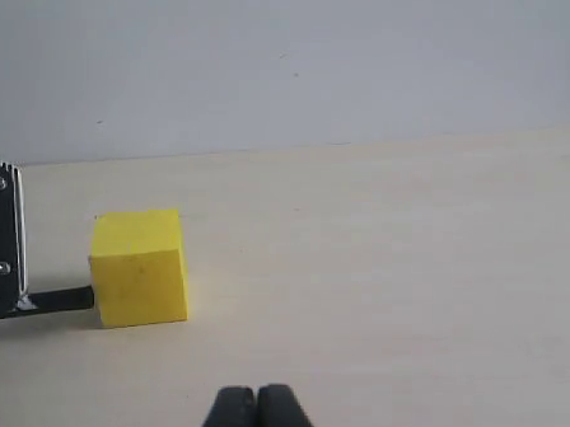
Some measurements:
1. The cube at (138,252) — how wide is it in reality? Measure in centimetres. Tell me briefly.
From the image, the width of the cube at (138,252) is estimated at 5.9cm.
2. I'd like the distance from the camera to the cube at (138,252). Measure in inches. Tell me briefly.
In camera coordinates, the cube at (138,252) has a depth of 15.7in.
